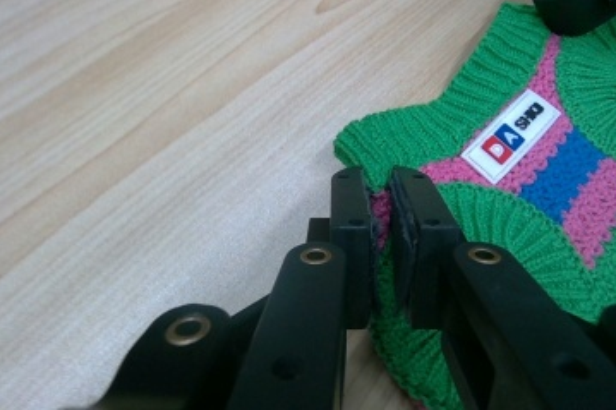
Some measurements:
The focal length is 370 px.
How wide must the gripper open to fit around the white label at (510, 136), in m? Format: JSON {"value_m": 0.014}
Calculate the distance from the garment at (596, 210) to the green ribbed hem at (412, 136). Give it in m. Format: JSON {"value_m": 0.055}
